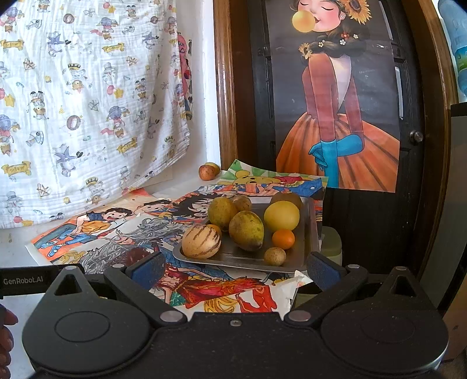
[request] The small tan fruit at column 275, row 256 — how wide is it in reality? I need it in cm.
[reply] 2.8 cm
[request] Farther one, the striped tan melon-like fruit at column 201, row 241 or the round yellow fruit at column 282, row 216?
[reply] the round yellow fruit
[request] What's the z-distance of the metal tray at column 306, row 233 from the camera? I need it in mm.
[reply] 338 mm
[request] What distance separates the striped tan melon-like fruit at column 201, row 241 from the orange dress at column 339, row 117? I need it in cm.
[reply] 85.3 cm
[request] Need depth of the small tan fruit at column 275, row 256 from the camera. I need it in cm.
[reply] 26.0 cm
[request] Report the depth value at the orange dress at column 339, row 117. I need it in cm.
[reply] 83.0 cm
